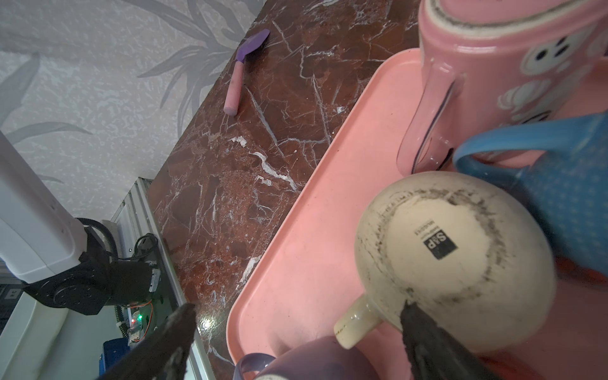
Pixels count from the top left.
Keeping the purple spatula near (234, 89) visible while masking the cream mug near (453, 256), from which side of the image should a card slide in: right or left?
Right.

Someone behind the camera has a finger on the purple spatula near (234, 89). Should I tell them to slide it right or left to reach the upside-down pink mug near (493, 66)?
Right.

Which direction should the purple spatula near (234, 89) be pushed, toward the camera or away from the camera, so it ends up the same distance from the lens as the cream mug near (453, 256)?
Toward the camera.

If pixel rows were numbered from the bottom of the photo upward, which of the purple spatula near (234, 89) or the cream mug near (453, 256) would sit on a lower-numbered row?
The cream mug.

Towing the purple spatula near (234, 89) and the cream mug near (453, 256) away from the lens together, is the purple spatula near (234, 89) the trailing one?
No.

